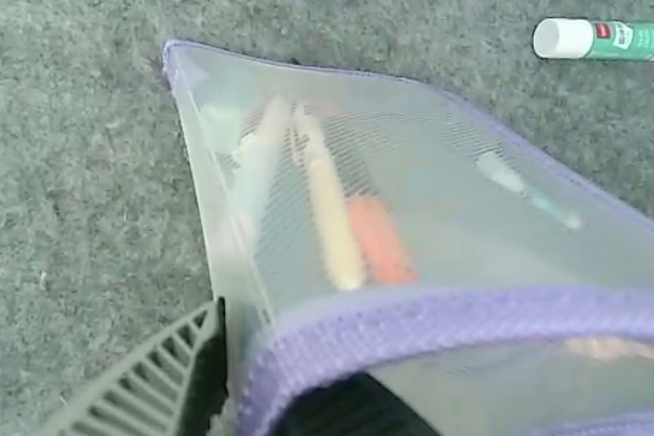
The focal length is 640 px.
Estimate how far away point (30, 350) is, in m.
0.249
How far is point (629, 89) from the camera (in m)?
0.356
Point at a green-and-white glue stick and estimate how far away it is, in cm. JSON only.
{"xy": [559, 37], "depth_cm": 32.2}
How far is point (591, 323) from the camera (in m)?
0.104
